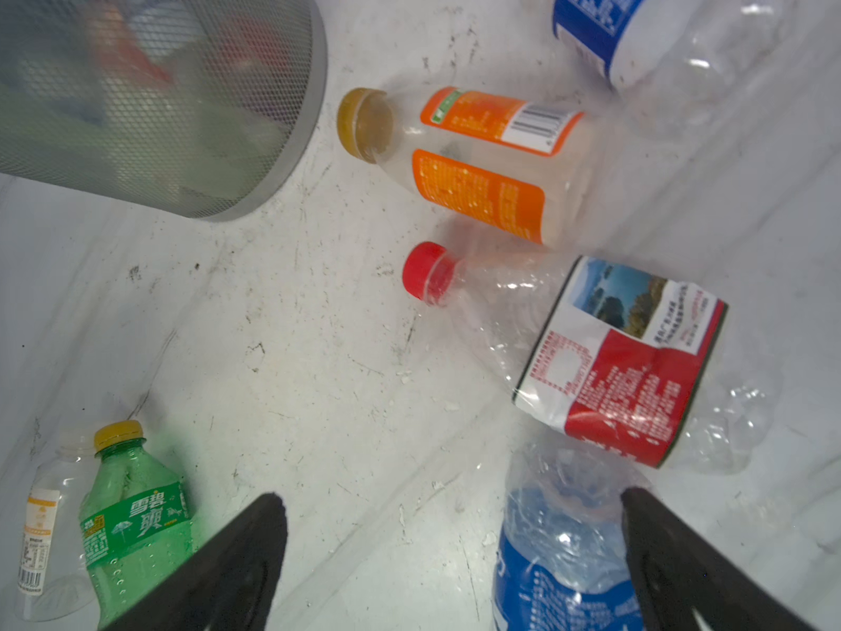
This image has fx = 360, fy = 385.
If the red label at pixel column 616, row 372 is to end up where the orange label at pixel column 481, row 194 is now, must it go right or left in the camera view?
left
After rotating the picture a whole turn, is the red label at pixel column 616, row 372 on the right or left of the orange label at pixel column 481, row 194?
right
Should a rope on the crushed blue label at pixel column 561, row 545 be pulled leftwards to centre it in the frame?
yes
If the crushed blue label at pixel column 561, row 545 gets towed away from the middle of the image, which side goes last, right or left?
left
